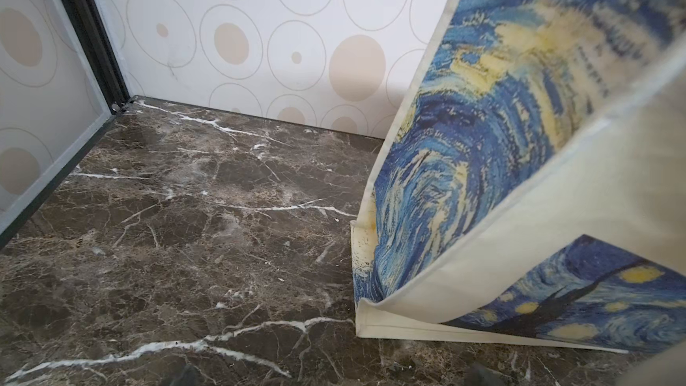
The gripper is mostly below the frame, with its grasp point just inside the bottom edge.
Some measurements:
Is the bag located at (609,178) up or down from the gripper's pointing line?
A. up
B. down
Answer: A.
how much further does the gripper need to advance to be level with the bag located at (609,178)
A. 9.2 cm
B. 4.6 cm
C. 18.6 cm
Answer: B.
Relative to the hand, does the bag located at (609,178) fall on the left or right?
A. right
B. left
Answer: A.
